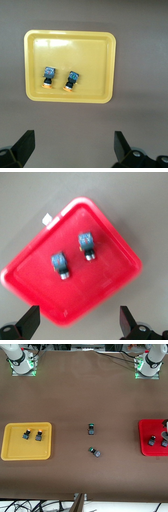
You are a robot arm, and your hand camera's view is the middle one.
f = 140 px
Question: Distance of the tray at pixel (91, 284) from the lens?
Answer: That's 41.7 cm.

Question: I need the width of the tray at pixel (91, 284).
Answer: Close to 32.7 cm.

